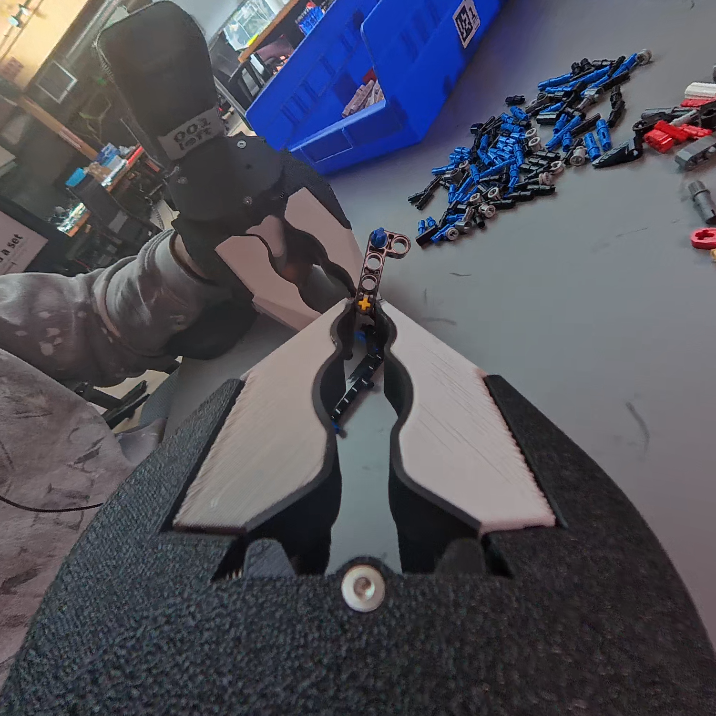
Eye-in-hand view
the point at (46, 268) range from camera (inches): 27
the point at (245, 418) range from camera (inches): 3
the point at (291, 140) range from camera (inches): 18
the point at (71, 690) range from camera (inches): 2
